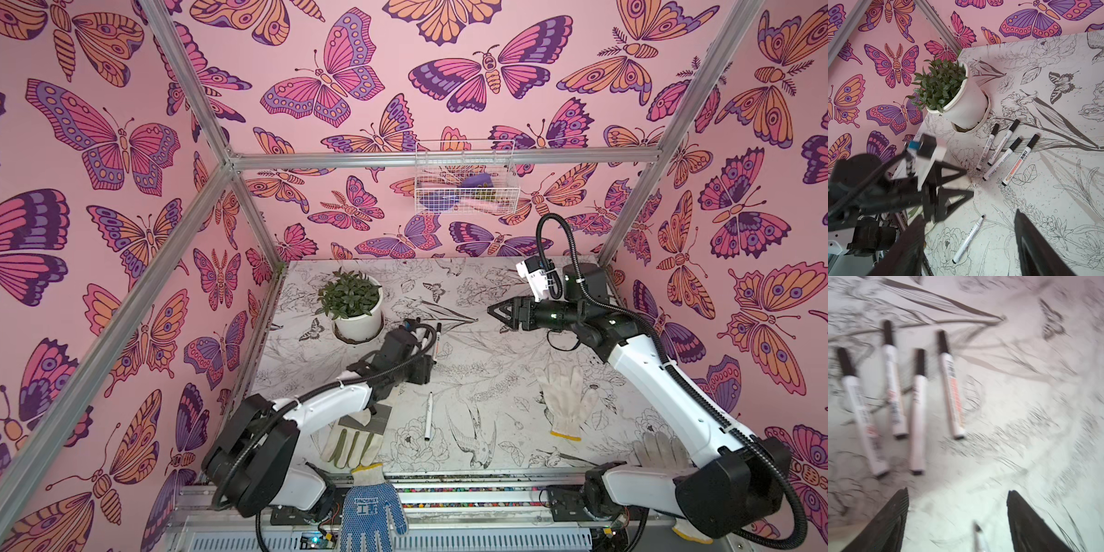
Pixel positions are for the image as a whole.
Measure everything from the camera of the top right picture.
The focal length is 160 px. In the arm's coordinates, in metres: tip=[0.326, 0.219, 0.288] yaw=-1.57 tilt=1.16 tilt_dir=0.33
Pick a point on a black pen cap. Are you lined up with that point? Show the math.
Black pen cap: at (1034, 139)
Going straight down, the gripper lands at: (1058, 235)
Error right in the picture ~ 0.004 m
Error up in the picture ~ 0.180 m
Picture right, in the arm's axes = (cos(yaw), sin(yaw)) = (cos(-1.57), sin(-1.57)) = (0.001, -1.000)
Picture up, in the arm's axes = (-sin(yaw), cos(yaw)) = (1.000, 0.001)
Move = error right * picture right + error up * picture up = 0.004 * (0.001, -1.000) + 0.180 * (1.000, 0.001) = (0.180, -0.004) m
Goal = tip + move = (0.326, 0.219) + (0.180, -0.004) = (0.506, 0.215) m
Length of the move = sqrt(0.180**2 + (-0.004)**2) = 0.180 m
Lined up (within 0.02 m)? 0.180 >= 0.02, so no
